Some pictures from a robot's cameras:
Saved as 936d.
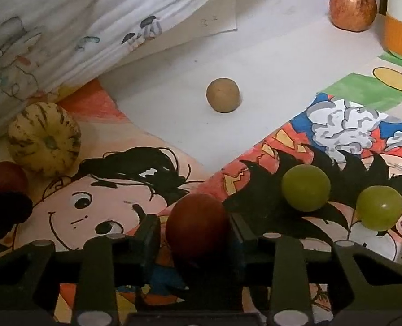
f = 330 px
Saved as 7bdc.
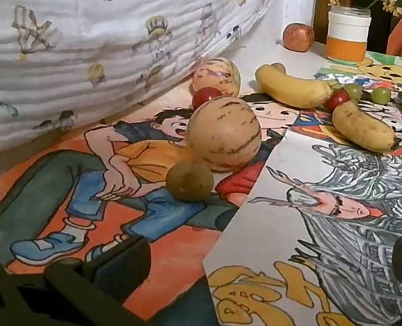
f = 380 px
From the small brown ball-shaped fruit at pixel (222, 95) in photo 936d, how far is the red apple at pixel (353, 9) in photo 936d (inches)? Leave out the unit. 9.6
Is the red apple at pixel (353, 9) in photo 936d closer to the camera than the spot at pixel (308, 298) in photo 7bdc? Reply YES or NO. NO
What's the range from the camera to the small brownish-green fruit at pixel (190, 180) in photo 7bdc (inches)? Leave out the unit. 8.9
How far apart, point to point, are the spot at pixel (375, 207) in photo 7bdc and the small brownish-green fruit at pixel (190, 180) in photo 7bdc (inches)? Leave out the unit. 4.8
